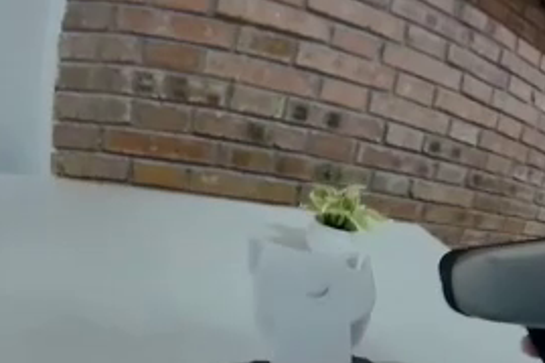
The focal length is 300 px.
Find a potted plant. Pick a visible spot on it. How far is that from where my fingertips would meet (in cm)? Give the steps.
Where the fingertips would meet: pixel (328, 354), depth ≈ 11.0 cm
Potted plant: pixel (343, 215), depth ≈ 31.5 cm
Ahead = object depth - fingertip depth = 31.5 - 11.0 = 20.5 cm
Right of the fingertips ≈ 3.0 cm
Down from the fingertips ≈ -5.1 cm
Distance = √(ahead² + right² + down²) = √(20.5² + 3.0² + (-5.1)²) = 21.3 cm
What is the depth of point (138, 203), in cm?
36.7
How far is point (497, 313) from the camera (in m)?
0.090
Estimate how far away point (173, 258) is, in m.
0.277
